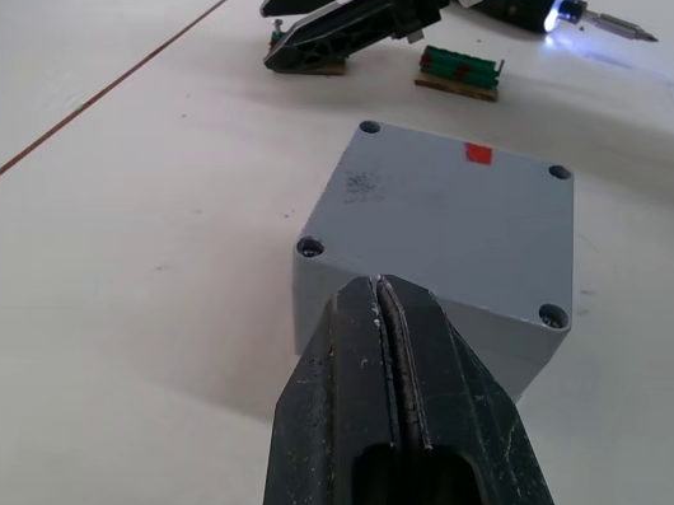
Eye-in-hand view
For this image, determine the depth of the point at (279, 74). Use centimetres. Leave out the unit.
30
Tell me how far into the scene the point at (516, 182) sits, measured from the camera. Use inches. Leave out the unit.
6
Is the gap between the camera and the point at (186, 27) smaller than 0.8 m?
Yes
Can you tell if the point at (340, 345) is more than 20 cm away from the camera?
No
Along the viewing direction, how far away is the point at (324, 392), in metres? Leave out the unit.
0.07
